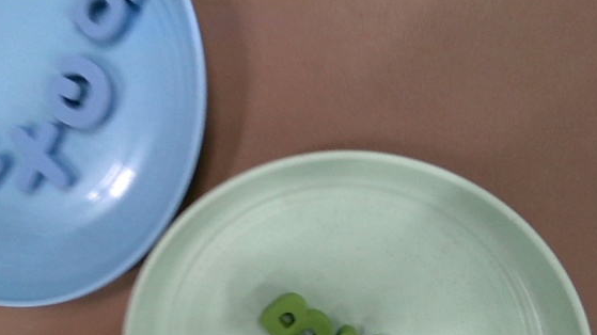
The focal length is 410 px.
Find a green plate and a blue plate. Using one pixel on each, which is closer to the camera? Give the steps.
Green plate: at (481, 250), depth ≈ 17.8 cm
Blue plate: at (2, 59), depth ≈ 20.0 cm
Depths: 17.8 < 20.0
Closer to the camera: green plate
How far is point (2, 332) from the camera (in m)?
0.23
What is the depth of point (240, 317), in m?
0.21
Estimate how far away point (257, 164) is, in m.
0.20
